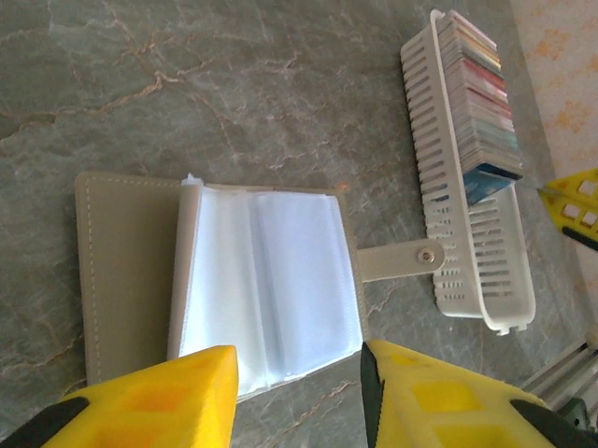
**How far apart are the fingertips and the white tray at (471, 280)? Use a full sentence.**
The straight-line distance between the gripper tips and the white tray at (471, 280) is 20.8cm.

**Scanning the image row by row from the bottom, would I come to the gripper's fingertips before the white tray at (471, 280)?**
Yes.

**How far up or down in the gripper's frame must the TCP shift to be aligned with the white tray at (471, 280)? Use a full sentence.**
The TCP, moving up or down in the gripper's own frame to center on the white tray at (471, 280), needs to go 7.7cm down.

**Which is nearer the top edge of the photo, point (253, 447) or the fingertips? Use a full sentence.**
The fingertips are closer to the top edge than point (253, 447).

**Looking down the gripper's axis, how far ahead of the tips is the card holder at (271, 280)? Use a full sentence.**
Along the tool axis, the card holder at (271, 280) sits beyond the tool tip by 8.7cm.

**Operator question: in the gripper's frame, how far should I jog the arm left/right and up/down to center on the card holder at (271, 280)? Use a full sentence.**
Aligning the claw with the card holder at (271, 280) in the end effector's frame takes 1.4cm left and 3.5cm down.

